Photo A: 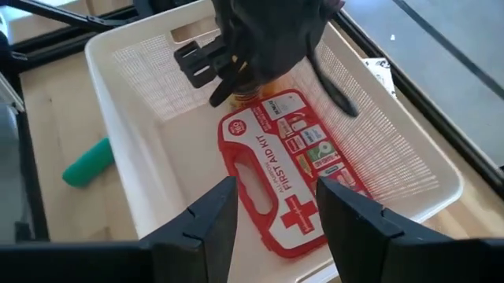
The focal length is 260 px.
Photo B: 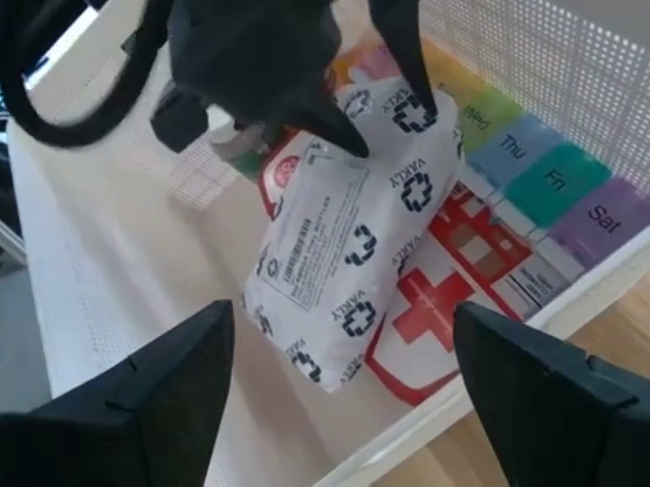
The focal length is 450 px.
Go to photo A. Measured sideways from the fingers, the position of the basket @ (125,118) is 184 millimeters to the left.
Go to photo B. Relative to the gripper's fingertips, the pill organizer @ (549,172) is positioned 123 millimeters to the right, 5 millimeters up and 149 millimeters forward.
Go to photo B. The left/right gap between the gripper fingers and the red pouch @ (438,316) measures 68 millimeters to the right.
